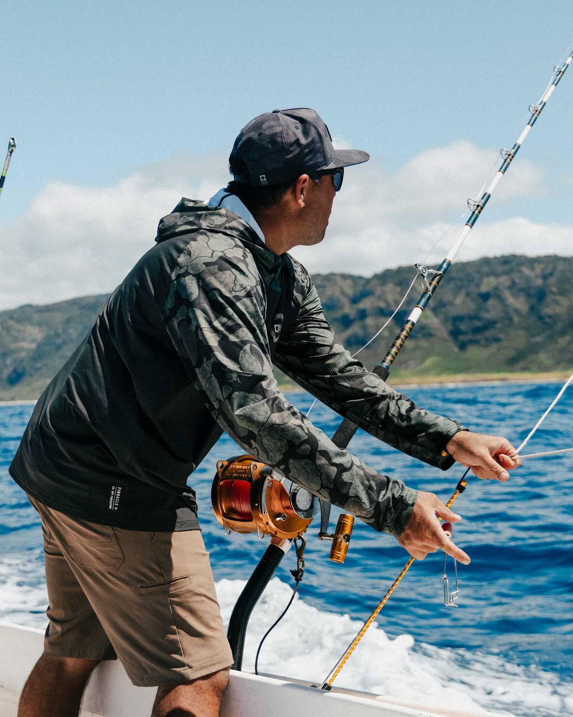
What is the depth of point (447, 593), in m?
1.81
